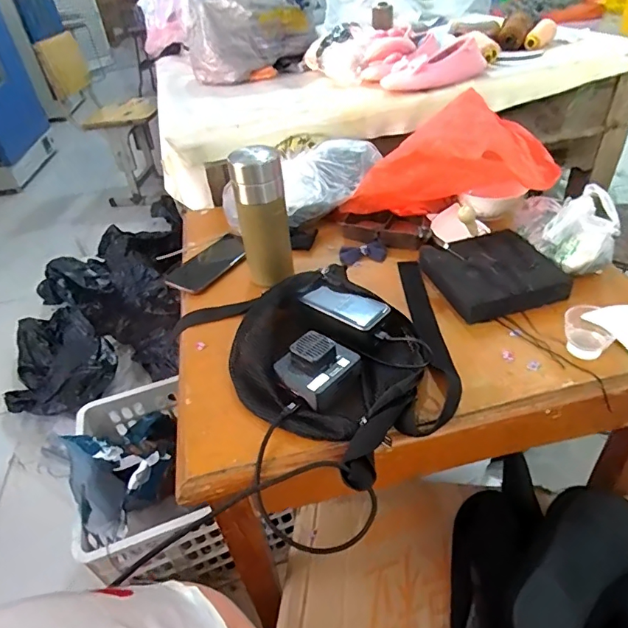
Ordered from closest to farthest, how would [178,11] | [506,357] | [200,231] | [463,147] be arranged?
1. [506,357]
2. [463,147]
3. [200,231]
4. [178,11]

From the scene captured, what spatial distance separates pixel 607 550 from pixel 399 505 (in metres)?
0.272

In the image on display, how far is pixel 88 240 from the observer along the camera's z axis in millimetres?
2042

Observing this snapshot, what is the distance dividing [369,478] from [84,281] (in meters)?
1.377

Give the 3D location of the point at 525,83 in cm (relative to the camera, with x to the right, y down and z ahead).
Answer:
(42.8, -46.7, 95.0)

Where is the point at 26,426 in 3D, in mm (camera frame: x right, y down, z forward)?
(-747, 292, 1220)

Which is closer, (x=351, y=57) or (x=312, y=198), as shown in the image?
(x=312, y=198)

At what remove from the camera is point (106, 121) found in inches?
77.99

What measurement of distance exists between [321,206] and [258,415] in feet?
1.302

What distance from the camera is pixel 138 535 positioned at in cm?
75.2

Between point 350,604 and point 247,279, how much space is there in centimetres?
46.8

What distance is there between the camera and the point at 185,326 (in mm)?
663

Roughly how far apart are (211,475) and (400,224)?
1.719ft

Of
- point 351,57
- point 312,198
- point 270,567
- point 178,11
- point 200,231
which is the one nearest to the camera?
point 270,567

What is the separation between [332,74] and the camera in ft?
3.334

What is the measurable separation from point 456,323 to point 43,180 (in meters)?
2.561

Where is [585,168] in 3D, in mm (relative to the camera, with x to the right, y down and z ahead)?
(668, -358, 1153)

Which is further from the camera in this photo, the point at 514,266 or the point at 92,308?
the point at 92,308

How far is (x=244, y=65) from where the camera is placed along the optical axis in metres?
1.068

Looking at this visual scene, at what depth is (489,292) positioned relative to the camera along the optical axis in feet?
1.957

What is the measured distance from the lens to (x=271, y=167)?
1.966ft

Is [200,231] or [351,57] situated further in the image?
[351,57]

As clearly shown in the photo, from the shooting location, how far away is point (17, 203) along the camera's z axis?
8.049ft
